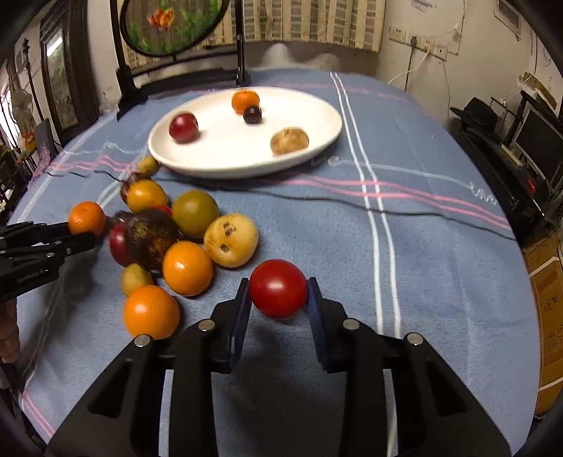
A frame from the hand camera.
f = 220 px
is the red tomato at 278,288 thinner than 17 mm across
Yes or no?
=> no
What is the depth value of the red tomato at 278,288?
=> I'd say 10.3 cm.
